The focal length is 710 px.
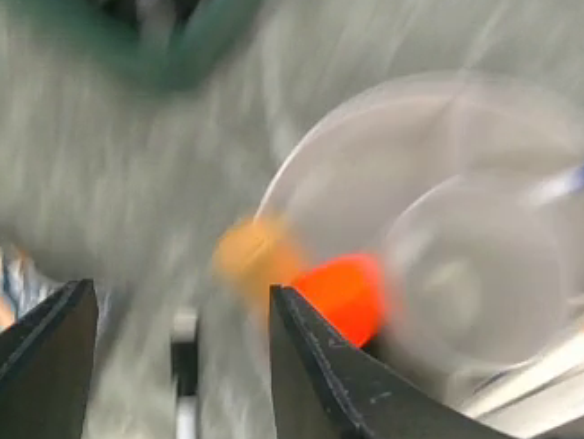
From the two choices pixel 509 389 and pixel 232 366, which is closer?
pixel 509 389

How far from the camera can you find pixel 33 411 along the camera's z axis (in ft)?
0.313

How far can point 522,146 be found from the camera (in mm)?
288

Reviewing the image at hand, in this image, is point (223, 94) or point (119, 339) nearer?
point (119, 339)

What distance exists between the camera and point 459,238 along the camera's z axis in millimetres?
251

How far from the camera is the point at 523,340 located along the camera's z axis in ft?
0.751

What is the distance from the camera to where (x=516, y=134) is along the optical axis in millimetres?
284

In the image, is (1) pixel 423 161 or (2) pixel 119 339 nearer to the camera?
(1) pixel 423 161

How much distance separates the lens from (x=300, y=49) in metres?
0.372

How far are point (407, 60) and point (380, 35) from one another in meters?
0.020

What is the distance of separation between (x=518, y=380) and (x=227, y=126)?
18.1 cm

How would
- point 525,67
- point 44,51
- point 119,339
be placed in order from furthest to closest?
1. point 525,67
2. point 44,51
3. point 119,339

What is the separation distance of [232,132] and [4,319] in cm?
14.6

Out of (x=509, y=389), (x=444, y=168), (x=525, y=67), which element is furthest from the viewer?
(x=525, y=67)

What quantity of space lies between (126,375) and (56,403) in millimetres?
224

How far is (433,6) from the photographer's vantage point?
385 millimetres

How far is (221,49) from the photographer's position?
350mm

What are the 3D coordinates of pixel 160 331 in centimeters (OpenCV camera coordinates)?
(-6.3, 5.4, 33.2)

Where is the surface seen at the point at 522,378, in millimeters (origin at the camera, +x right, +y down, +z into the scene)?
(82, 57, 264)

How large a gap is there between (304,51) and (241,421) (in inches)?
7.47

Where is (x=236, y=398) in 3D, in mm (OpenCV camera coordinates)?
(-26, 83, 328)

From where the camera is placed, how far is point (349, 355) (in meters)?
0.103

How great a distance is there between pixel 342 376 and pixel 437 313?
0.483 ft
